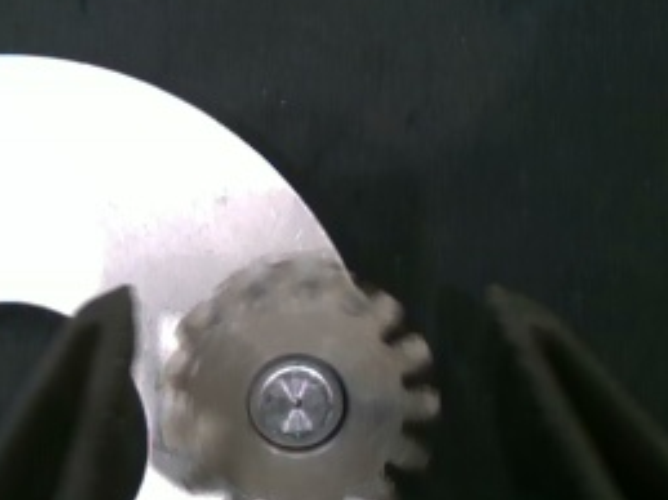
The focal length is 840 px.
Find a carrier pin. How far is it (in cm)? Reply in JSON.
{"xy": [297, 400], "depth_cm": 11.4}
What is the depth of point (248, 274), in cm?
13.1
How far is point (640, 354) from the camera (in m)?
0.156
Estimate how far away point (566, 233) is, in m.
0.153
